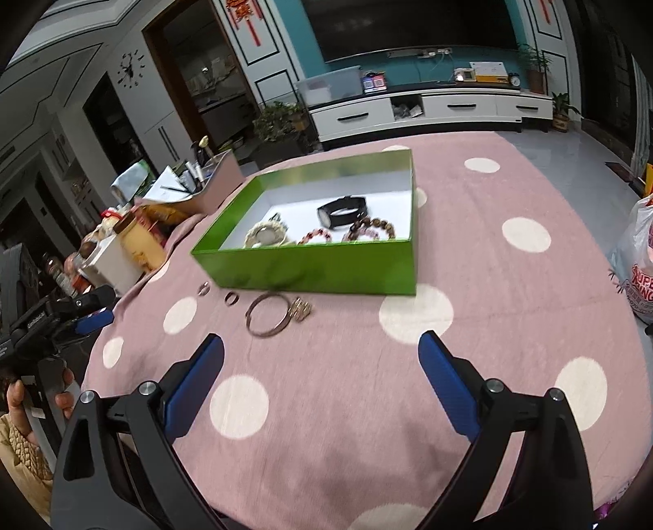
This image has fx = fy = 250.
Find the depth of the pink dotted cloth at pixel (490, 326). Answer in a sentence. The camera is 18.7 centimetres from the pink dotted cloth at pixel (490, 326).
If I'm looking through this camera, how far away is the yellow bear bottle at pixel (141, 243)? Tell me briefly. Roughly 43.0 centimetres from the viewpoint.
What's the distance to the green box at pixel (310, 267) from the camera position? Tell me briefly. Close to 25.0 centimetres.
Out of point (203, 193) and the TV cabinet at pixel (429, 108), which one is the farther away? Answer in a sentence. The TV cabinet at pixel (429, 108) is deeper.
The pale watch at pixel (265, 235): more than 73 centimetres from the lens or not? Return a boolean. false
